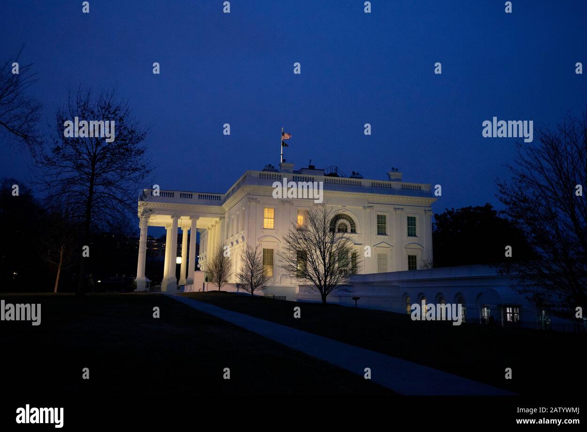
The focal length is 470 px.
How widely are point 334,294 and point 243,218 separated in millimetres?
16060

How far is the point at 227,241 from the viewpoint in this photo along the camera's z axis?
6142 centimetres

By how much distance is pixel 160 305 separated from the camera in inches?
951

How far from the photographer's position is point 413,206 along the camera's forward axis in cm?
5867

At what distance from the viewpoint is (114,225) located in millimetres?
23396

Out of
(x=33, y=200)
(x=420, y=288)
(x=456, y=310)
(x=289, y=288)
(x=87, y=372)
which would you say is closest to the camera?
(x=87, y=372)

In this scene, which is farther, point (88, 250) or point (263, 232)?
point (263, 232)

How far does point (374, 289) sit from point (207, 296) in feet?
45.6

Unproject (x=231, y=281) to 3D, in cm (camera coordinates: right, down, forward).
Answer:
(-733, 778, 5653)

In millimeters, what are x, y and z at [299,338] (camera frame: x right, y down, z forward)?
(205, 3934, 15292)

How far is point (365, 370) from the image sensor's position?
9.88 meters

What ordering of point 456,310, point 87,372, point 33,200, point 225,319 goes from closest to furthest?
point 87,372 → point 225,319 → point 456,310 → point 33,200

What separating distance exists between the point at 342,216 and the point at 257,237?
10810mm

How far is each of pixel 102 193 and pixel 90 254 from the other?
118 inches

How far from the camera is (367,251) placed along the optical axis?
2180 inches

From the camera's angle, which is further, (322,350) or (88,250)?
(88,250)

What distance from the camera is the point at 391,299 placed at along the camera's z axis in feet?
123

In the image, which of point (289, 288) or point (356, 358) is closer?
point (356, 358)

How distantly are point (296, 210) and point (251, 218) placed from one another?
5364 mm

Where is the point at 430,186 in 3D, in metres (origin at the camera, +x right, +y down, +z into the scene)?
(17.32, -3.71, 59.89)

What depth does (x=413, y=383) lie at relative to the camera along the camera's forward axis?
913 centimetres

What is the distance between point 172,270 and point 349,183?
2492cm

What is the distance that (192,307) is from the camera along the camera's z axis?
2638 cm
